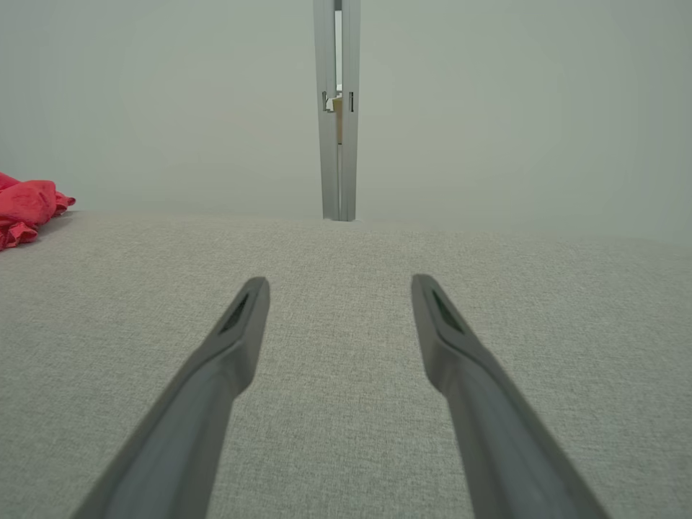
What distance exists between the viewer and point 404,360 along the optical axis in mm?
257

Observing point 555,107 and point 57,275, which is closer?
point 57,275

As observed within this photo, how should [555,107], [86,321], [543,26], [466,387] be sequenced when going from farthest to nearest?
[555,107]
[543,26]
[86,321]
[466,387]

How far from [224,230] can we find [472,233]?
0.31 m

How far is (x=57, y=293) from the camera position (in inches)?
12.66

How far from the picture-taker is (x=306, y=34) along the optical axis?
63.6cm

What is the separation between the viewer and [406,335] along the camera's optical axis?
0.911 feet

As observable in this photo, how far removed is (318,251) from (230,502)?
0.25 meters

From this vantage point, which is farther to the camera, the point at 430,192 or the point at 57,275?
the point at 430,192

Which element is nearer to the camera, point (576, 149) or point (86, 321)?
point (86, 321)

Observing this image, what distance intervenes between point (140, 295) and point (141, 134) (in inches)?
24.29

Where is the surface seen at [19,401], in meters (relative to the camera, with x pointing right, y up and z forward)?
(-0.223, -0.097, 0.223)

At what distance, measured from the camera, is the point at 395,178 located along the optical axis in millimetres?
744

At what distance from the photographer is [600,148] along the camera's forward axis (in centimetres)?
66.2

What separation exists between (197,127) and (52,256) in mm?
459

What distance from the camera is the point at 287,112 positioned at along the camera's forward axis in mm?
709

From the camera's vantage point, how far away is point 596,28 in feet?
1.89

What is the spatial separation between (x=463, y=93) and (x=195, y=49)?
51.8cm

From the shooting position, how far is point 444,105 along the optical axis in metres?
0.67

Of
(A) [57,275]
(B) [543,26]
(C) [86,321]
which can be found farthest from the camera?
(B) [543,26]

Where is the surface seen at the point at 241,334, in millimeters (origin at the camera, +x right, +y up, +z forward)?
(-25, -18, 85)

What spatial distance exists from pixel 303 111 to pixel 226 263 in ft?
1.48

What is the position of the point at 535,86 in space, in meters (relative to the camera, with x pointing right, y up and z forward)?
(0.330, 0.302, 0.629)
